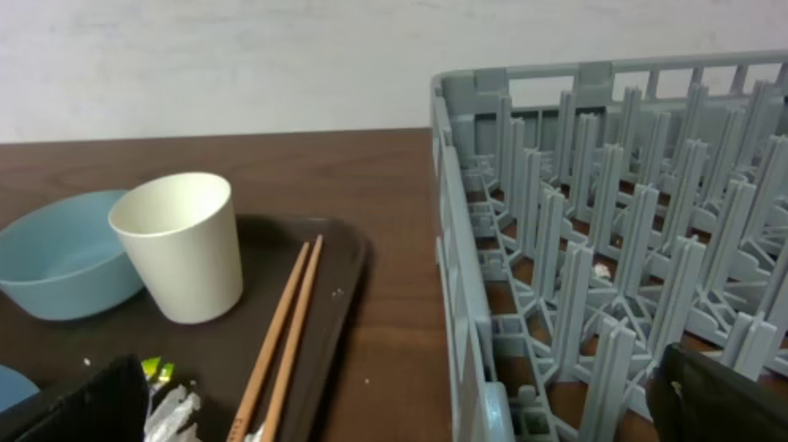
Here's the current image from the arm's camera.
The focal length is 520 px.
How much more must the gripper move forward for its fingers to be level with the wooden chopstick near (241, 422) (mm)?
The wooden chopstick near (241, 422): 128 mm.
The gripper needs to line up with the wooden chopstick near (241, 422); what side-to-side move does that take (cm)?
8.0 cm to the left or so.
